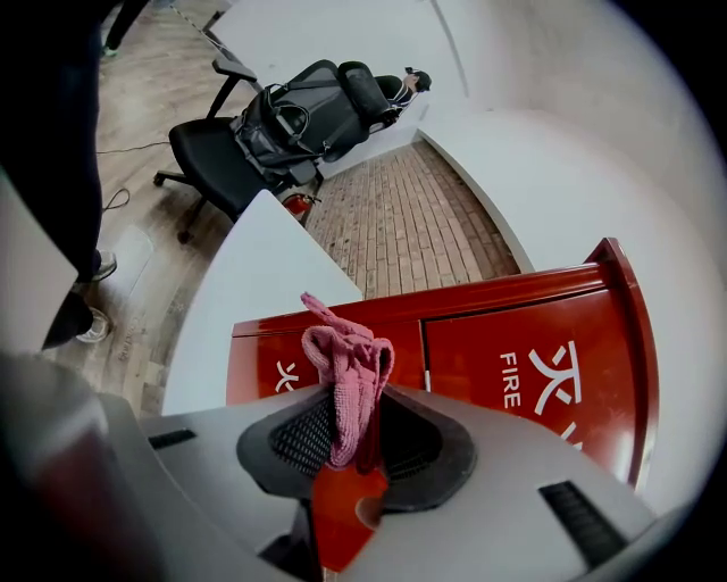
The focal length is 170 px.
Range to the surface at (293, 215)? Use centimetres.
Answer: 114 centimetres, roughly.
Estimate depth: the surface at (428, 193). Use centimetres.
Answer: Maybe 100 centimetres.
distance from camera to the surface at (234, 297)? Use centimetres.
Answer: I'd estimate 29 centimetres.
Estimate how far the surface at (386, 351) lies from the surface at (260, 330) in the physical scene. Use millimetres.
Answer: It's about 186 millimetres.
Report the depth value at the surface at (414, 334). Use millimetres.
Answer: Roughly 134 millimetres from the viewpoint.
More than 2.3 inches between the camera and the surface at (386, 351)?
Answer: yes
